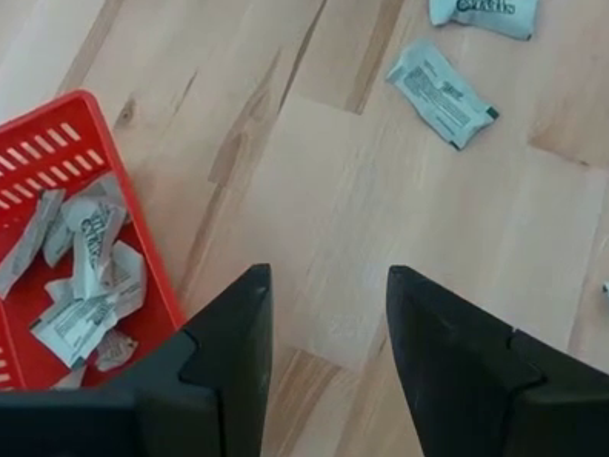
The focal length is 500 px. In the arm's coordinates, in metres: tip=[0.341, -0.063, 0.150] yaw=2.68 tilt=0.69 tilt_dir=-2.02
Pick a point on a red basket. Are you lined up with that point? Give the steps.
Red basket: pixel (83, 280)
Going straight down, the gripper lands at: (311, 337)
Offset right in the picture ≈ -0.109 m
Offset up in the picture ≈ 0.025 m
Picture right, in the arm's axes = (cos(yaw), sin(yaw)) = (cos(2.68), sin(2.68)) = (-0.895, 0.445)
Picture up, in the arm's axes = (-sin(yaw), cos(yaw)) = (-0.445, -0.895)
Move = offset right × picture right + offset up × picture up = -0.109 × (-0.895, 0.445) + 0.025 × (-0.445, -0.895) = (0.086, -0.071) m
New position = tip + move = (0.341, -0.063) + (0.086, -0.071) = (0.427, -0.134) m
Distance to move = √(0.086² + (-0.071)²) = 0.112 m
Lined up (within 0.02 m)? 0.112 ≥ 0.02, so no
